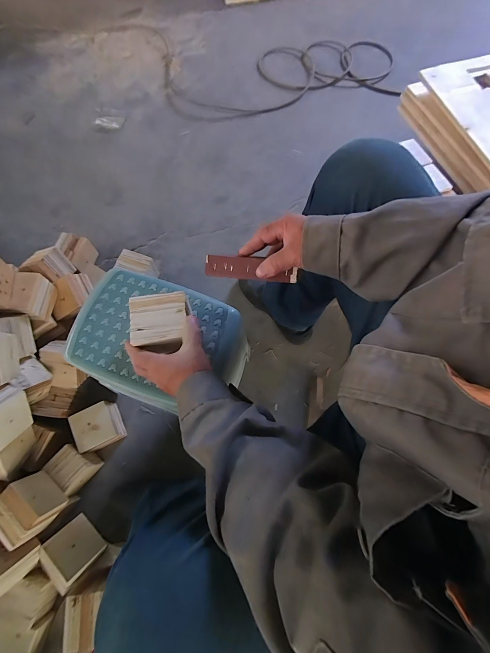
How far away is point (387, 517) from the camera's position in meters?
0.181

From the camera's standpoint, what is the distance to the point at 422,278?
37.2cm

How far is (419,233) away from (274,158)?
0.930 metres

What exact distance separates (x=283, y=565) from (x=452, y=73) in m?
1.395

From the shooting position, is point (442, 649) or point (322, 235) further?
point (322, 235)

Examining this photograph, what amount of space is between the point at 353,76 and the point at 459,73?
0.438 m

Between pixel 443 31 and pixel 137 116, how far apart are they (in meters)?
1.461

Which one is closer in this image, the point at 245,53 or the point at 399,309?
the point at 399,309

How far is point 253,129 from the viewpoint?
45.89 inches

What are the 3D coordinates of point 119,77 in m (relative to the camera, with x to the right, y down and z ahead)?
(-0.528, -1.043, 1.244)

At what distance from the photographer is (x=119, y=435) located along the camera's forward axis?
78.0 centimetres

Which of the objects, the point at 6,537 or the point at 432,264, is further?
the point at 6,537

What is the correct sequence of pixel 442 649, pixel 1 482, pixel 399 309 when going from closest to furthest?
1. pixel 442 649
2. pixel 399 309
3. pixel 1 482

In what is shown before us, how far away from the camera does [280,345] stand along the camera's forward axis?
2.898 ft

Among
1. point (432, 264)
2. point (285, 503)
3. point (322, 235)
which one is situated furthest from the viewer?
point (322, 235)

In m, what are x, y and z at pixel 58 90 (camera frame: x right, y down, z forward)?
(-0.771, -0.973, 1.214)

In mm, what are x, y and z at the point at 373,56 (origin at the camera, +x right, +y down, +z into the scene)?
(563, -1190, 1350)

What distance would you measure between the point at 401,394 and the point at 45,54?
74.00 inches

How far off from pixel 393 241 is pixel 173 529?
417mm

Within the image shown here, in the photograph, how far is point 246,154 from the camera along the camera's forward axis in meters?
1.130

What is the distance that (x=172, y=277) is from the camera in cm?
96.1

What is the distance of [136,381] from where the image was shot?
1.765 ft

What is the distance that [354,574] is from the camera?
0.187 meters
